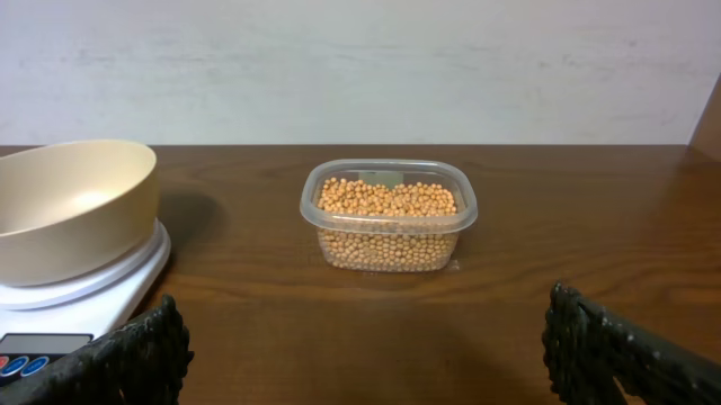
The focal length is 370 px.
Query: Which side edge of the frame is the bowl at (79, 186) closest to: right or left?
Result: left
Query: The bowl at (79, 186) should sit in the middle of the final image. Adding canvas is not allowed, only trimming: which side, left or right?
Result: right
